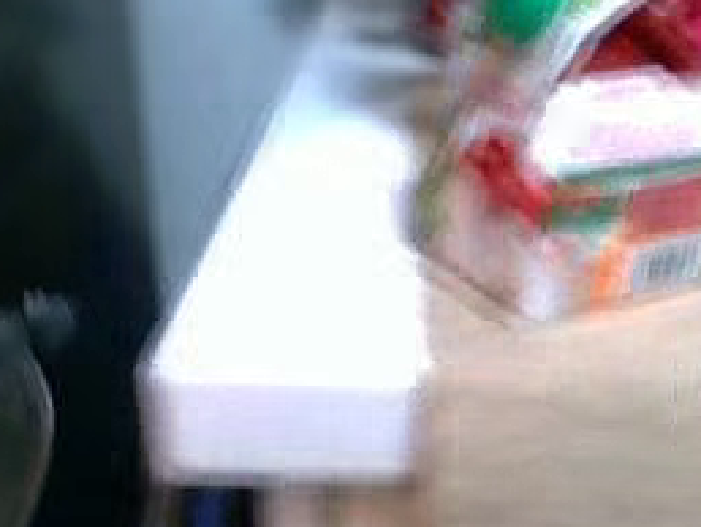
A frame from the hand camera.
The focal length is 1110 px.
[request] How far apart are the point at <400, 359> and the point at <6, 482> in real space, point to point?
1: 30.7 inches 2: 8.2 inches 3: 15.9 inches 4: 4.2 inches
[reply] 2: 8.2 inches
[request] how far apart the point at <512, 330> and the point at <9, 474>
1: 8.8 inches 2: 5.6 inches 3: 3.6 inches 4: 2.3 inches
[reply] 1: 8.8 inches
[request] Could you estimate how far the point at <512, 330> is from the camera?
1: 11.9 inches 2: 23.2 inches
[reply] 1: 11.9 inches
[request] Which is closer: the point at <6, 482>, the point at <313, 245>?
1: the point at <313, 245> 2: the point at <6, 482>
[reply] 2: the point at <6, 482>
